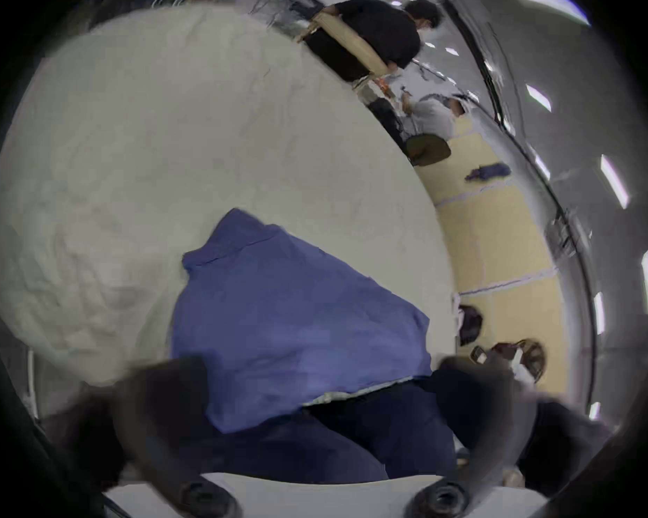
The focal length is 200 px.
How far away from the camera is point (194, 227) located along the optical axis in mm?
149

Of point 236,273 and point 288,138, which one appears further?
point 288,138

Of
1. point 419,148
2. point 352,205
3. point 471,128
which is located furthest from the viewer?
point 471,128

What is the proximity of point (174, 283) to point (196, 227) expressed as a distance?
5.2cm

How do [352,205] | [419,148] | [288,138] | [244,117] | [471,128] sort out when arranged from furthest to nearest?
1. [471,128]
2. [419,148]
3. [352,205]
4. [288,138]
5. [244,117]

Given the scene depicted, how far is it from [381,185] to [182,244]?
0.52 meters

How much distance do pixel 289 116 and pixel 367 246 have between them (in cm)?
28.0

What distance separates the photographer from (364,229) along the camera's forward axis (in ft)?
1.23

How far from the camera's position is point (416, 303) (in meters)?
0.53

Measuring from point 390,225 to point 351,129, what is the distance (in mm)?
300

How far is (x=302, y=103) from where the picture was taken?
13.06 inches

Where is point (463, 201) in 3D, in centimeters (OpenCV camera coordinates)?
(142.9, -59.4, 165.6)

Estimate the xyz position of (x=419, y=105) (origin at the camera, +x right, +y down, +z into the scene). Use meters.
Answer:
(0.802, -1.286, 1.205)

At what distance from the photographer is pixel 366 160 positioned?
49.5 centimetres

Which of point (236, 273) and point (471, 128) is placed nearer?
point (236, 273)

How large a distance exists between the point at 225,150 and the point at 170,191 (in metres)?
0.08

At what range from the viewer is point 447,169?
1.89 metres

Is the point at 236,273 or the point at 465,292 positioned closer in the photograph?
the point at 236,273

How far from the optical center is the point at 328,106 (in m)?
0.42

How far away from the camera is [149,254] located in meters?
0.12

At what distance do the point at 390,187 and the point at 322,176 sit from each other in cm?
37.0

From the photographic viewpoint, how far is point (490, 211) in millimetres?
1428

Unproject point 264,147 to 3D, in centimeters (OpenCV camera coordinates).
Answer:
(-7.9, -14.9, 23.0)
